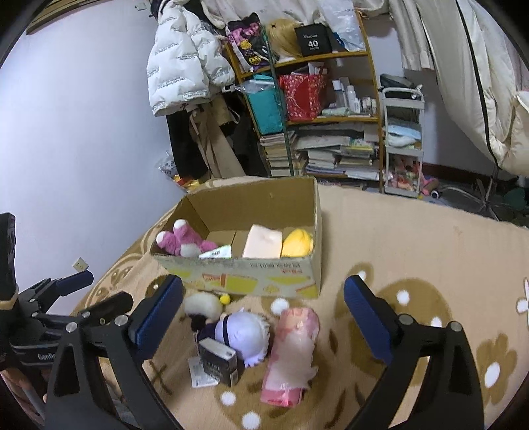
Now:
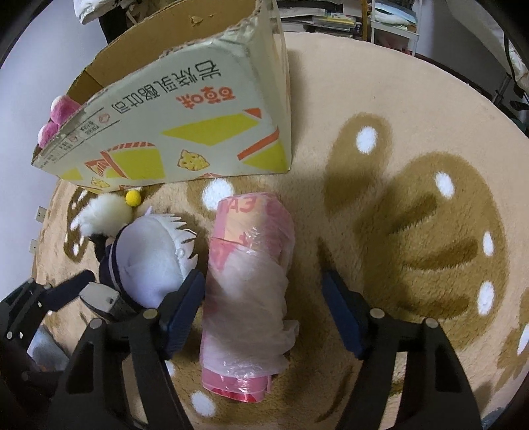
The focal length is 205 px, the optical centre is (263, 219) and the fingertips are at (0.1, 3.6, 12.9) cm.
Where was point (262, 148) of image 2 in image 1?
[308, 288]
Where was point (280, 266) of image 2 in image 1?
[311, 340]
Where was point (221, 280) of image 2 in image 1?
[282, 345]
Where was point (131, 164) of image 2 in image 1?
[235, 283]
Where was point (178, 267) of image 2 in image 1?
[261, 338]
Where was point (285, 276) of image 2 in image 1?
[313, 344]
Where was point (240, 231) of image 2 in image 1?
[294, 324]
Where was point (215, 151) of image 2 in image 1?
[285, 287]
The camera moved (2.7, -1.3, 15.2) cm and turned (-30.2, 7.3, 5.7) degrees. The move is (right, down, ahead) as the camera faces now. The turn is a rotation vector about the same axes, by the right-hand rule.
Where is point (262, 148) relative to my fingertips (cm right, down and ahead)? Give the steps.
Match in image 1: (308, 288)
Lens distortion: too large to triangulate
Depth by eye ≈ 11.3 cm
Right of the camera ≈ 0.0 cm
Down from the camera ≈ -4.1 cm
From the fingertips = (right, down, depth) − fingertips = (0.0, -4.1, 11.3) − (0.1, 3.6, 12.9) = (-0.1, -7.7, -1.6) cm
Between the fingers? no
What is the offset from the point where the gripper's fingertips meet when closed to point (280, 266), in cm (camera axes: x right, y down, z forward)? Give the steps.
Match in image 1: (311, 340)
Lens distortion: too large to triangulate
Depth by eye ≈ 11.3 cm
Right of the camera = (x − centre x) × depth ÷ focal length = (280 − 263) × 11.3 ÷ 205 = 0.9 cm
Down from the camera = (y − centre y) × depth ÷ focal length = (266 − 219) × 11.3 ÷ 205 = 2.6 cm
From the fingertips = (right, down, depth) − fingertips = (0.9, 2.6, 11.3) − (0.1, 3.6, 12.9) = (0.8, -1.0, -1.6) cm
Between the fingers? maybe
